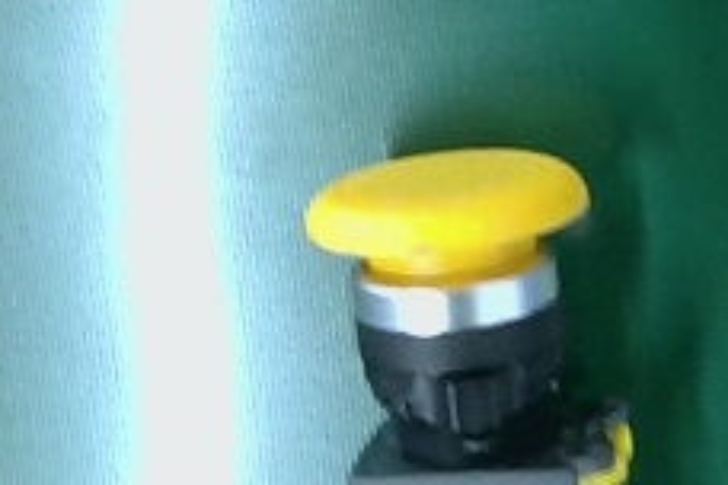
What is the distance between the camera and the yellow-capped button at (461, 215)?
8.0 in.
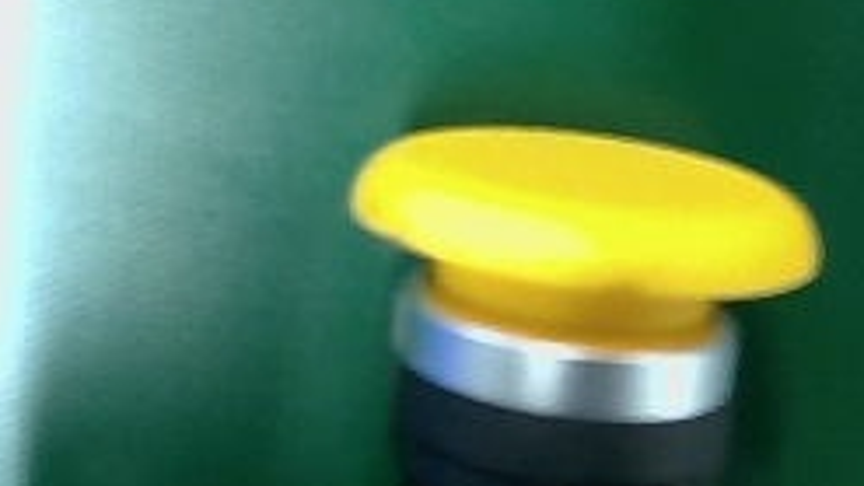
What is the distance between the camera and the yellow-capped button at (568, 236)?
5.5 in.
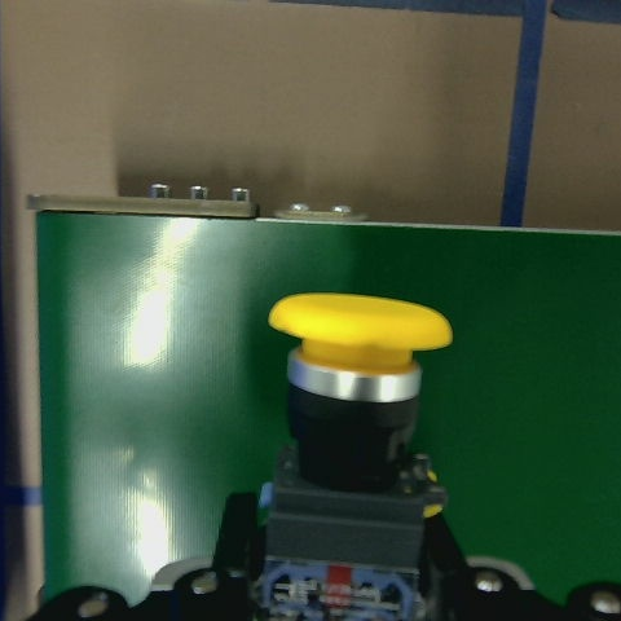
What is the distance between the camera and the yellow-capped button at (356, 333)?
4.8 in.
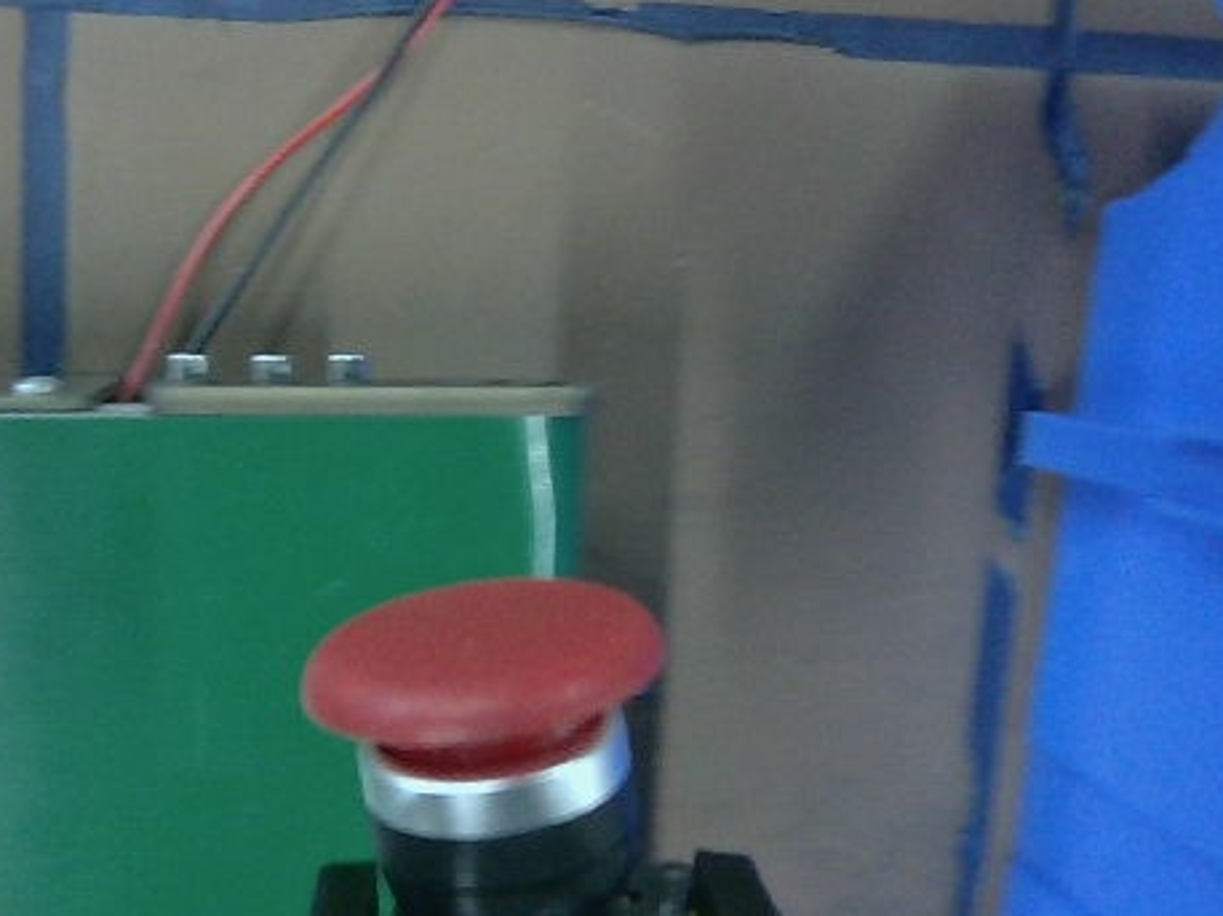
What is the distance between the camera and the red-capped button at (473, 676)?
5.4 in.
